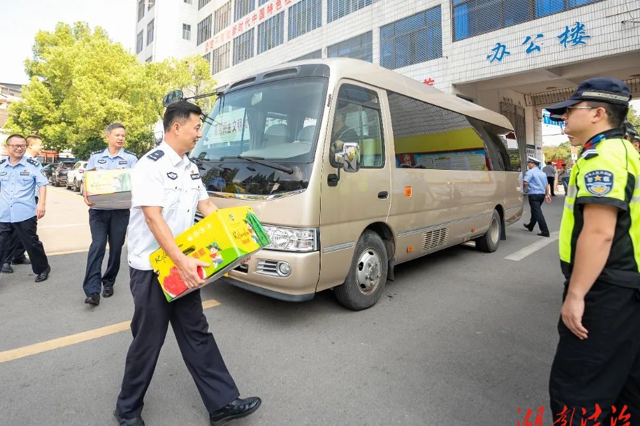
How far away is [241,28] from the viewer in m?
29.1

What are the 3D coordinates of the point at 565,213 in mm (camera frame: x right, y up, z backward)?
(1109, -1, -1809)

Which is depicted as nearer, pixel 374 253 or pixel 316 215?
pixel 316 215

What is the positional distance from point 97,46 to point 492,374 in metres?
28.1

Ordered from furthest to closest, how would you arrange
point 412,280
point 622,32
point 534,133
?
1. point 534,133
2. point 622,32
3. point 412,280

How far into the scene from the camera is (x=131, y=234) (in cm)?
214

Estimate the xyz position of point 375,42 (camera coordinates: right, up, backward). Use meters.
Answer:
(2.71, 8.34, -19.46)

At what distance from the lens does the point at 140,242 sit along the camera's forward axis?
2.11m

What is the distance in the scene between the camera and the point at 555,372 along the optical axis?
5.76 ft

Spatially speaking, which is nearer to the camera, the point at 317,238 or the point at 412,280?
the point at 317,238

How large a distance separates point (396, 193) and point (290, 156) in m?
1.39

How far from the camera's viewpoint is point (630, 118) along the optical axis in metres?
38.5

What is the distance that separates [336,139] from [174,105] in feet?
5.85

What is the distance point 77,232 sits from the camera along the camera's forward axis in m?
8.64

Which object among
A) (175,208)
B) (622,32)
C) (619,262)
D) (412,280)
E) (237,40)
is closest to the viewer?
(619,262)

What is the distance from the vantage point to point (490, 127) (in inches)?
290

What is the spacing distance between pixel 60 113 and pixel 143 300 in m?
31.5

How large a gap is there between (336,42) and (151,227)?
2170 centimetres

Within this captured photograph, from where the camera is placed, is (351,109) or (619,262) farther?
(351,109)

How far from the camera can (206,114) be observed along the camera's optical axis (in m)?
4.75

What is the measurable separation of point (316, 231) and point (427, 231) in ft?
7.04

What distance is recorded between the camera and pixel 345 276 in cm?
379

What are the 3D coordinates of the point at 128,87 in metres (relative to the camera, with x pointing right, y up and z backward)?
(-11.07, 7.23, -22.78)
